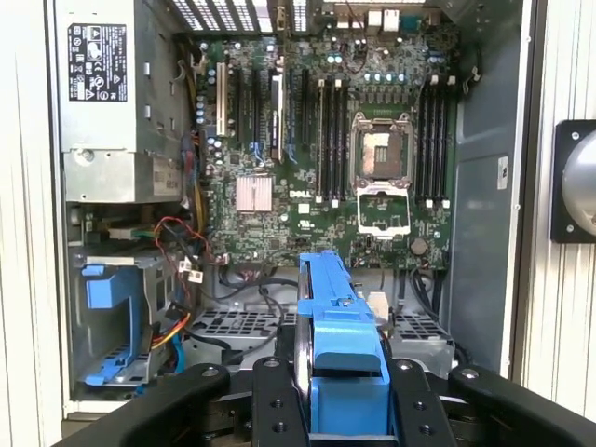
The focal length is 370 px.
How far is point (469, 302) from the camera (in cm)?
41.2
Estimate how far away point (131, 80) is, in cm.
31.4
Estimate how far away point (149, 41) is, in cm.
34.0
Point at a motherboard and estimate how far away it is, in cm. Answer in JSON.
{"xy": [328, 129], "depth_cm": 45.6}
